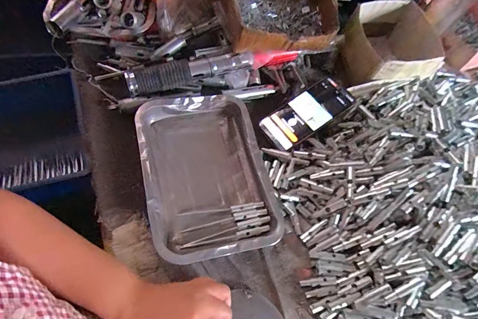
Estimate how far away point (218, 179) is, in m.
0.45
